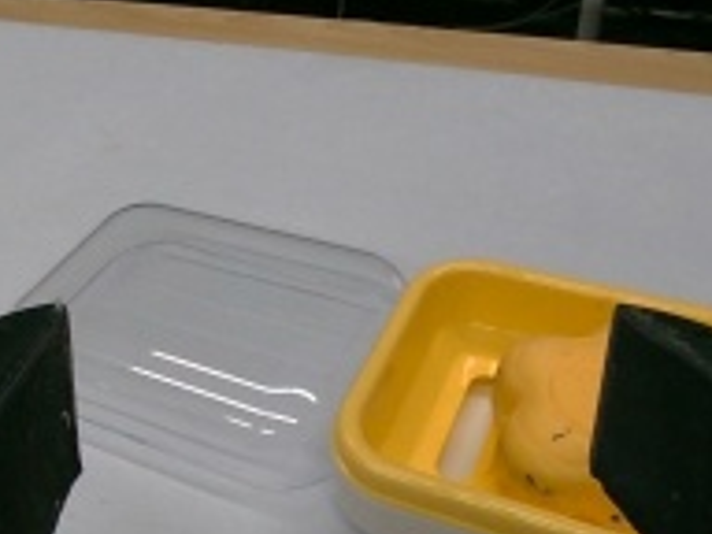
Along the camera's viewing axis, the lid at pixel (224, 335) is twenty-nine centimetres out.
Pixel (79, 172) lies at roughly thirty-eight centimetres from the camera.
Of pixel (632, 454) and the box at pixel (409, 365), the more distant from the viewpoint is the box at pixel (409, 365).
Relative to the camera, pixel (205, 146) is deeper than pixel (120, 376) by twelve centimetres.
